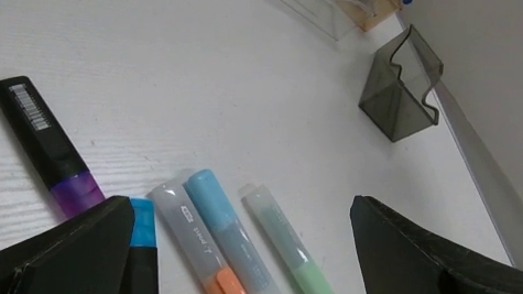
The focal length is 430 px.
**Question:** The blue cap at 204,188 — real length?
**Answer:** approx. 45 millimeters

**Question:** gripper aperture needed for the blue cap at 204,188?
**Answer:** approx. 24 millimeters

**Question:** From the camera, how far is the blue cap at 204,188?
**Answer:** approx. 317 millimeters

